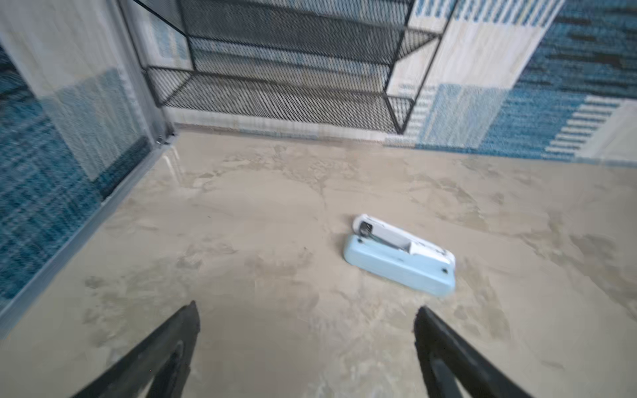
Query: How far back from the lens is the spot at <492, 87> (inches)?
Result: I'd estimate 15.5 inches.
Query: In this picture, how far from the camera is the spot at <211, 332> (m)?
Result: Around 0.183 meters.
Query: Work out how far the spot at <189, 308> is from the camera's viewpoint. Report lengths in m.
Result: Close to 0.091 meters.
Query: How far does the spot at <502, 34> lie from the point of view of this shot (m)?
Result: Around 0.348 meters.
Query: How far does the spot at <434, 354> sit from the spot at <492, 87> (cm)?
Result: The distance is about 48.0 centimeters.
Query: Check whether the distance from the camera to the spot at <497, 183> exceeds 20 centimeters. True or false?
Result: True.
